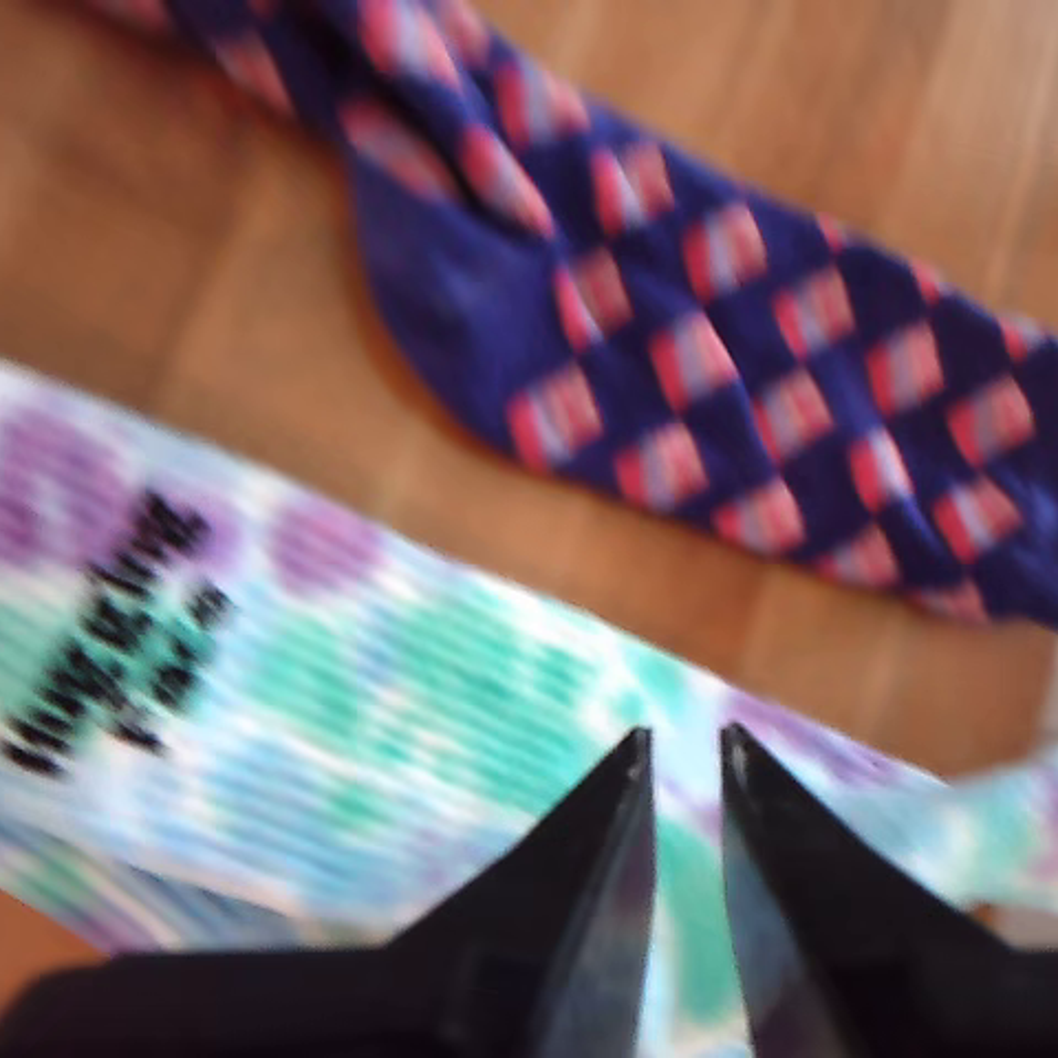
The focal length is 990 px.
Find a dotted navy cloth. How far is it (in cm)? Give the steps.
Pixel: (679, 342)
Edges: (516, 457), (686, 155)
Size in pixels = √((686 - 516)² + (457 - 155)²) = 347 px
Physical size ≈ 8.4 cm
Depth = focal length · physical size / size in pixels = 990 · 8.4 / 347 = 24.0 cm
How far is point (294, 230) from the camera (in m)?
0.219
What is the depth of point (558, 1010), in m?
0.076
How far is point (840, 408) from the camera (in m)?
0.241
